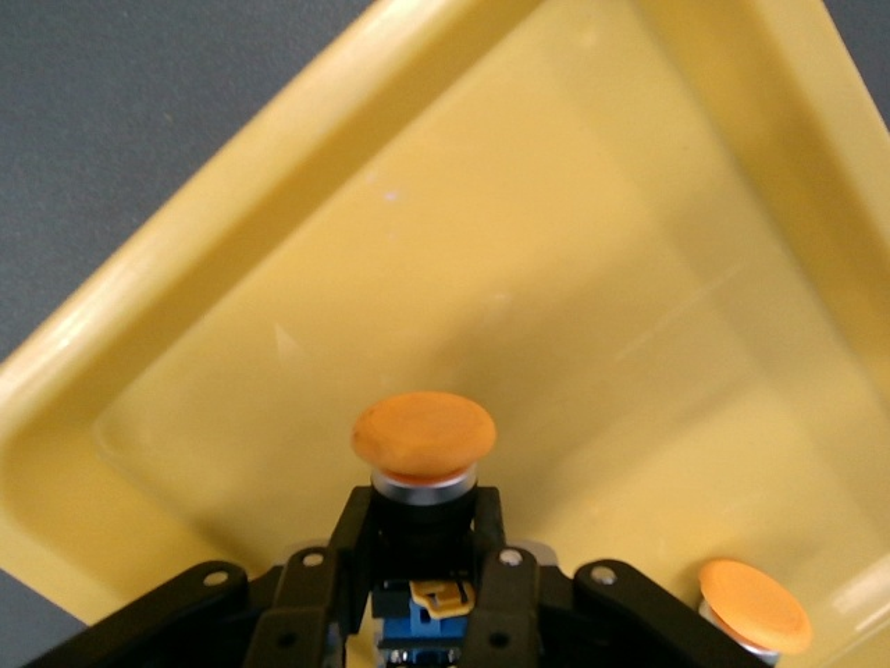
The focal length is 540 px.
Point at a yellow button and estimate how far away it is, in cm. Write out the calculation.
Location: (422, 446)
Edges: (352, 437), (497, 437)
Size in pixels = 497 - 352 = 145 px
True size ≈ 3.8 cm
Distance = focal length × true size / size in pixels = 540 × 3.8 / 145 = 14.2 cm
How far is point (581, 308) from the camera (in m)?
0.18
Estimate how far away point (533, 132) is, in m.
0.16
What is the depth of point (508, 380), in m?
0.18
